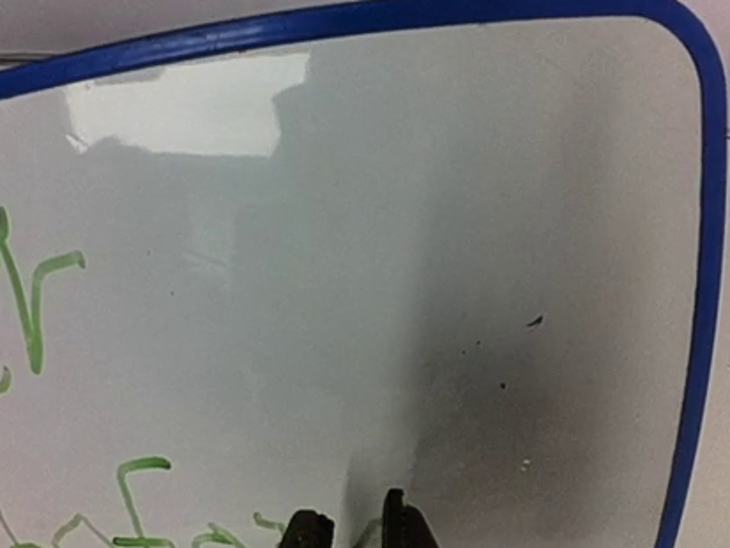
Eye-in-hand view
- the spot at pixel [262, 313] depth from viewpoint: 4.6 inches
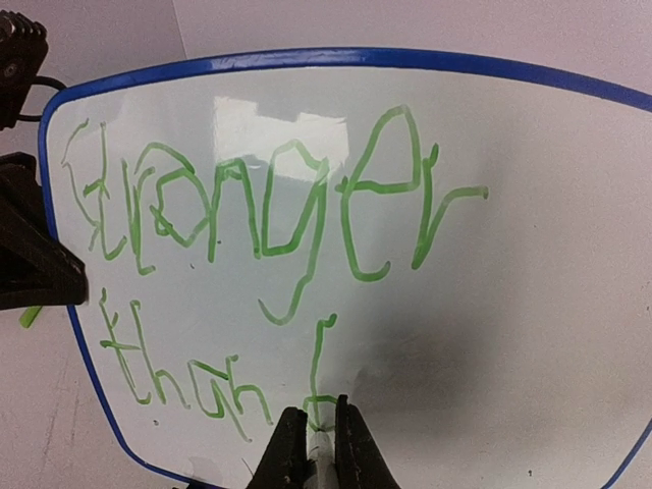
- the spot at pixel [92, 444] depth from viewpoint: 7.7 inches
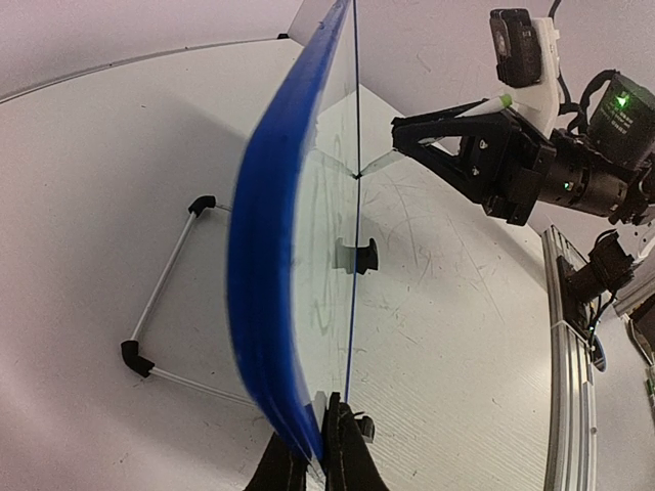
- the spot at pixel [363, 181] depth from viewpoint: 17.1 inches
